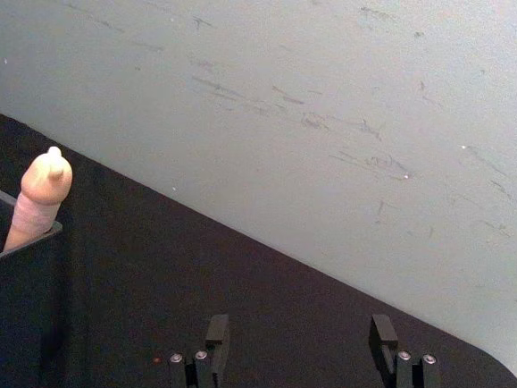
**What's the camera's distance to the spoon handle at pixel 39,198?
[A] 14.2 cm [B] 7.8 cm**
A

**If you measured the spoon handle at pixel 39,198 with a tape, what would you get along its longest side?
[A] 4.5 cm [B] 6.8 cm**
A

